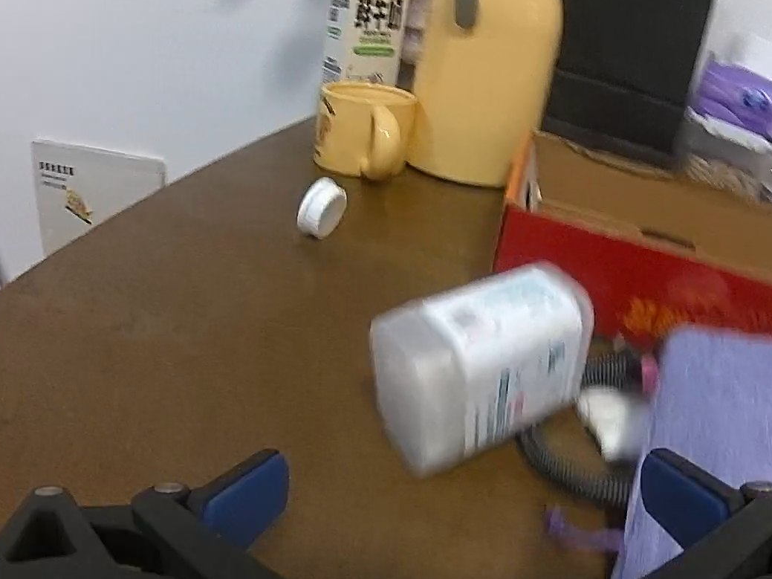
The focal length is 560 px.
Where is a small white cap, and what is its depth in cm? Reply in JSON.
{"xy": [322, 207], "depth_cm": 37.0}
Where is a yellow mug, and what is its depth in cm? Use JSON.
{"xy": [362, 129], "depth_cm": 48.6}
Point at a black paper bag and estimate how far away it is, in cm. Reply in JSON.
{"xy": [634, 51], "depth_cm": 58.2}
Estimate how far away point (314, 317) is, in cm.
31.1
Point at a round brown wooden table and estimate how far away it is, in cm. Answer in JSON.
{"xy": [99, 341], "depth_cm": 25.1}
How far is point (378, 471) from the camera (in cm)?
22.5
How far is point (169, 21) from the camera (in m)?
0.757
